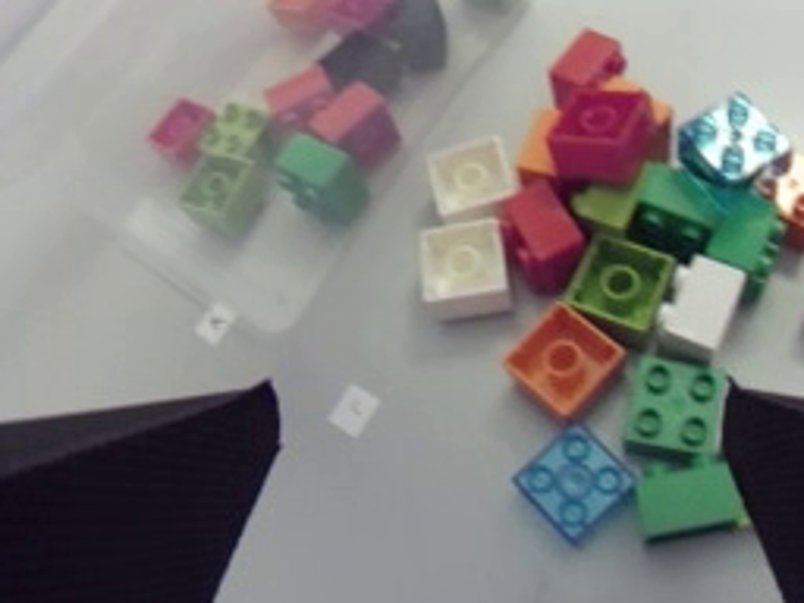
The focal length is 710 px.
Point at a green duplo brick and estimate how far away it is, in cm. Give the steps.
Position in the image: (224, 196)
Opposite edges: (209, 228), (244, 157)
Apparent span = √((244 - 209)² + (228 - 157)²) = 79 px
True span ≈ 2.7 cm
Depth = focal length × true span / apparent span = 710 × 2.7 / 79 = 24.3 cm
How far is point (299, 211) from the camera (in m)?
0.27
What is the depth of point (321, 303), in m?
0.30
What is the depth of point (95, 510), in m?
0.06
